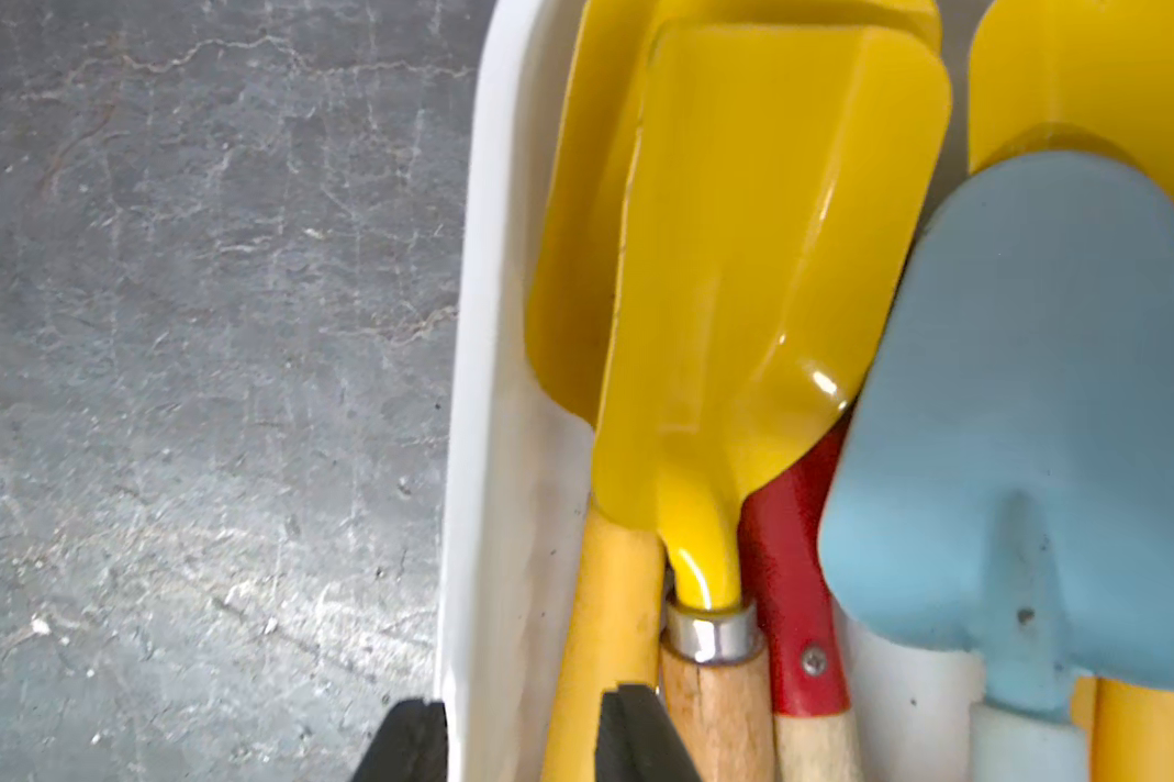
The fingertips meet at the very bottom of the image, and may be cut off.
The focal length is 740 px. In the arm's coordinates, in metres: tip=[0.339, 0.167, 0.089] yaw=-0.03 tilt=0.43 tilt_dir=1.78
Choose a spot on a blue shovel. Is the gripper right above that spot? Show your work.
Blue shovel: at (1047, 517)
Where the gripper would land: (560, 563)
Gap right in the image ≈ 0.094 m
Gap up in the image ≈ 0.017 m
Image right, in the arm's axes = (cos(yaw), sin(yaw)) = (cos(-0.03), sin(-0.03)) = (1.000, -0.030)
Image up, in the arm's axes = (-sin(yaw), cos(yaw)) = (0.030, 1.000)
Move = gap right * image right + gap up * image up = 0.094 * (1.000, -0.030) + 0.017 * (0.030, 1.000) = (0.095, 0.014) m
New position = tip + move = (0.339, 0.167) + (0.095, 0.014) = (0.434, 0.181) m
Length of the move = sqrt(0.095^2 + 0.014^2) = 0.096 m
Lined up (within 0.02 m)? 0.096 >= 0.02, so no
